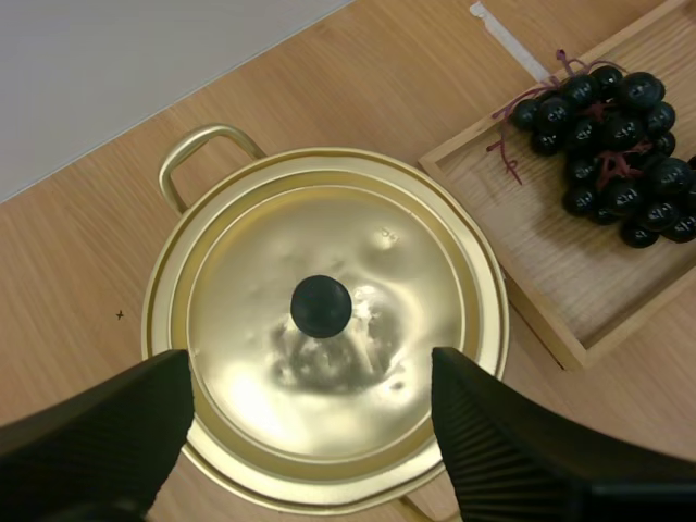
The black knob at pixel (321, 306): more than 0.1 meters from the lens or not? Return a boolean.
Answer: true
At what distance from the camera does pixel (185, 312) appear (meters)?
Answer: 0.201 meters
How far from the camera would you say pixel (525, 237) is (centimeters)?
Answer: 27.4 centimeters
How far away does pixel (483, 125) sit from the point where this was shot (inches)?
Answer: 10.9 inches
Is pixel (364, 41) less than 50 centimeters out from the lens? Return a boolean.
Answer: true
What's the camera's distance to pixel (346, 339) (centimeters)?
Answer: 19.2 centimeters
